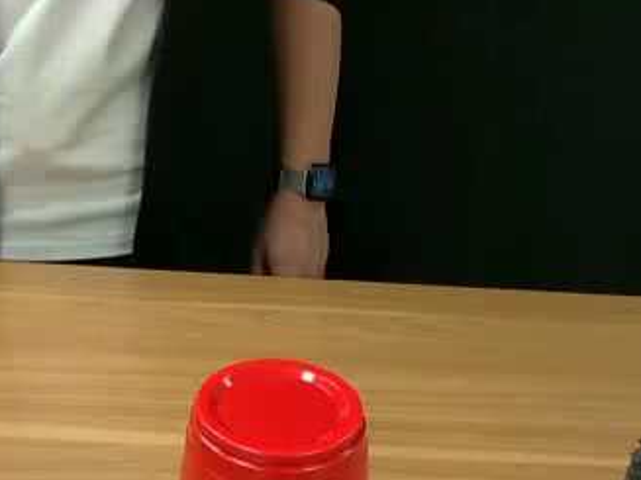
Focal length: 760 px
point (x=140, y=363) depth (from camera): 508 millimeters
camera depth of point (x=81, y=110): 654 millimeters
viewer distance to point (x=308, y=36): 721 millimeters
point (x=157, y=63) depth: 655 millimeters
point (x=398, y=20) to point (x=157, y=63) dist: 306 millimeters
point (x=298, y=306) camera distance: 607 millimeters
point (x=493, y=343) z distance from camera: 573 millimeters
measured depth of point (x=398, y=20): 839 millimeters
